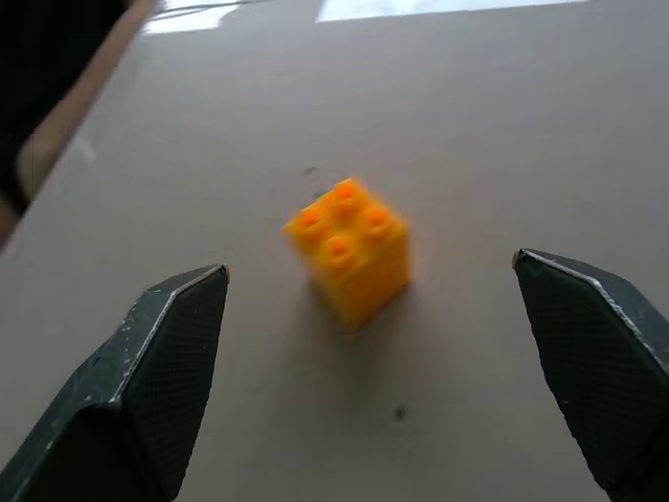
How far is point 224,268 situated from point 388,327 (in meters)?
0.074

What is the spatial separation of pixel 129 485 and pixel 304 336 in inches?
3.86

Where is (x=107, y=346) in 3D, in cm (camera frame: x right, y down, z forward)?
(-3.5, 1.5, 6.4)

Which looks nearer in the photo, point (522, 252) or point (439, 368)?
point (522, 252)

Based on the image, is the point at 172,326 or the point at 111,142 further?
the point at 111,142

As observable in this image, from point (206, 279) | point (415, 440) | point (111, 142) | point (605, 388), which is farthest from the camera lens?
point (111, 142)

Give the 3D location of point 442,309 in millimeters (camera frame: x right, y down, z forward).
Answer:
(40, 21, 153)

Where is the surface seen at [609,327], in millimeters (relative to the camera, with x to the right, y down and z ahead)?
(44, 12, 66)

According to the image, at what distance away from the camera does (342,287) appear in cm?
13.0

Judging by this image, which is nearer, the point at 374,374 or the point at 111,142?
the point at 374,374

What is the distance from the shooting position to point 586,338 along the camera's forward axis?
0.072m

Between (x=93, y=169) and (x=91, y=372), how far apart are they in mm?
225

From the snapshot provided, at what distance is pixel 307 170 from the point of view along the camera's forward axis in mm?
205

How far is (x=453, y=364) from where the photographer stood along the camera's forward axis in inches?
5.52

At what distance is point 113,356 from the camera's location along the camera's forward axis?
62 millimetres

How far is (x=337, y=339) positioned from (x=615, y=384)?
10.1 cm

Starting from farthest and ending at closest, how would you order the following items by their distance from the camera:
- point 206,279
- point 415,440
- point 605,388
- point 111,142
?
point 111,142 → point 415,440 → point 206,279 → point 605,388

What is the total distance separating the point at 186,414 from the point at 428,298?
0.344 feet

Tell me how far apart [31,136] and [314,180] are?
0.369m

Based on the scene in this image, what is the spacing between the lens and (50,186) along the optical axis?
24.6 centimetres

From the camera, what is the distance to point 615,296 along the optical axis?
0.068m

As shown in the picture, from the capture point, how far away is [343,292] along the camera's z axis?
13.2cm

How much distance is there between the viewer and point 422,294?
0.158m
